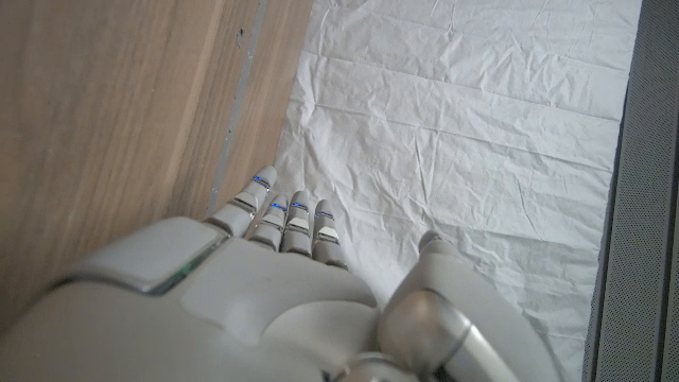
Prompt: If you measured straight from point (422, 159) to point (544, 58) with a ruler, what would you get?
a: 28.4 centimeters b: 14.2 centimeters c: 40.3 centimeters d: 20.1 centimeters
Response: c: 40.3 centimeters

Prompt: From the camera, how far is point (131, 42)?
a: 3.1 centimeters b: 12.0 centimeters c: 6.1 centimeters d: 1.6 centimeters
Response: b: 12.0 centimeters

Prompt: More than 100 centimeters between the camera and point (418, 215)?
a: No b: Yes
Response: a: No

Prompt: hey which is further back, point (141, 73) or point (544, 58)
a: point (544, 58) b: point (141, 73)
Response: a: point (544, 58)

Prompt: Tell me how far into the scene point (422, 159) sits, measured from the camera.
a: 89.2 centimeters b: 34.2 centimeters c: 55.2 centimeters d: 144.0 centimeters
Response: c: 55.2 centimeters

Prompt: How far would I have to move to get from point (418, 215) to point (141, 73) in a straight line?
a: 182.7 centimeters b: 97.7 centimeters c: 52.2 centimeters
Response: c: 52.2 centimeters

